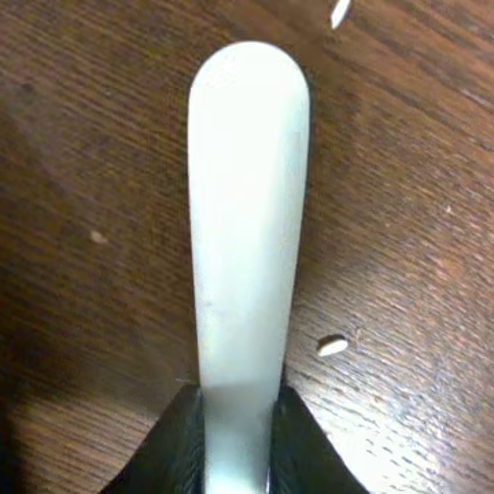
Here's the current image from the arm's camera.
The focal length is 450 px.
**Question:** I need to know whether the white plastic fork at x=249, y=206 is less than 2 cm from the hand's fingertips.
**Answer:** no

